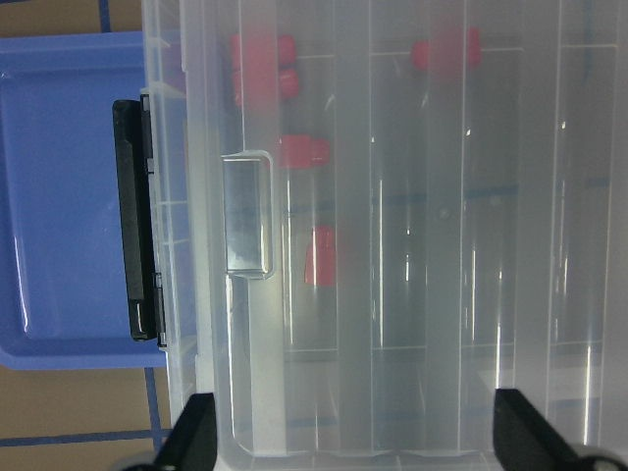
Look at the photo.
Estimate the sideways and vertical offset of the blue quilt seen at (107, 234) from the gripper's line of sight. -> I'd need a view that shows the blue quilt, and this one doesn't.
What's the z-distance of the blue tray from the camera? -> 0.48 meters
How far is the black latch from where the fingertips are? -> 0.23 meters
